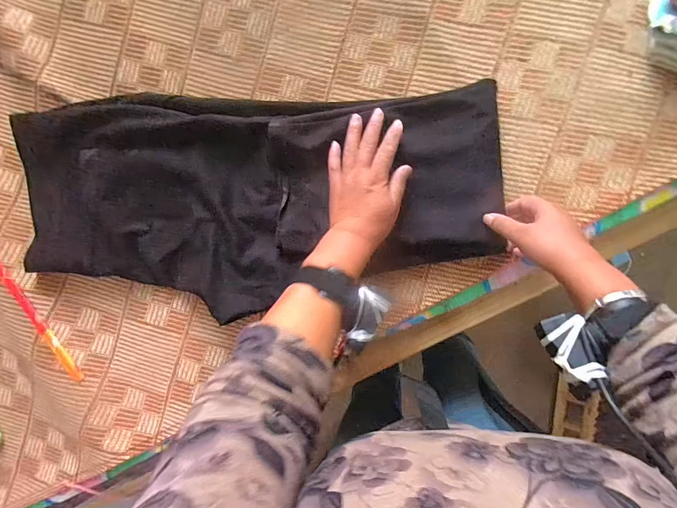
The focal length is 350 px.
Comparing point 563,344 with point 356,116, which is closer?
point 563,344

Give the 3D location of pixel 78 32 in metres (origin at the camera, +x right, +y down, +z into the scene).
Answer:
(-0.374, -0.320, 0.543)

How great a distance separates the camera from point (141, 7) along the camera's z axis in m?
0.528

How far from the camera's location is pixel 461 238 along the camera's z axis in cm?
45.5

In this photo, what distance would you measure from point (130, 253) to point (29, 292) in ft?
0.524

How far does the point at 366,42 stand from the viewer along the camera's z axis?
0.483 meters

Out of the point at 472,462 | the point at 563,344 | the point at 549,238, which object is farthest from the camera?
the point at 549,238

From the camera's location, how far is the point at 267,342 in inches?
11.44

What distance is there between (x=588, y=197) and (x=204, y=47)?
0.560 m

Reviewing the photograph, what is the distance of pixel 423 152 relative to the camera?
452 mm

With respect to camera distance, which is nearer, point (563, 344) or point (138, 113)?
point (563, 344)

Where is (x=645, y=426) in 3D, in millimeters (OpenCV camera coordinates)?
(243, 136, 256)

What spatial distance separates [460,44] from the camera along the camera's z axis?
0.460 meters

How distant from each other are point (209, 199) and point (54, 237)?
256 millimetres

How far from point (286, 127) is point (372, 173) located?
0.133 m

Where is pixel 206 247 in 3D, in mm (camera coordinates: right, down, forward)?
(-183, -9, 501)

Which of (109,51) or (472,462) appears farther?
(109,51)

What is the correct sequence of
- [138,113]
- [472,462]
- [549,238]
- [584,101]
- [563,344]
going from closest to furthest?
[472,462] < [563,344] < [549,238] < [584,101] < [138,113]

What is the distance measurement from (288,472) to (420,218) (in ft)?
1.120

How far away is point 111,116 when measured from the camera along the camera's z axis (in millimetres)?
496

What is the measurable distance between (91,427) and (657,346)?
70.0 cm

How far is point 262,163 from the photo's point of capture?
0.476 meters

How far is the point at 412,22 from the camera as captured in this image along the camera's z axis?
0.469 meters
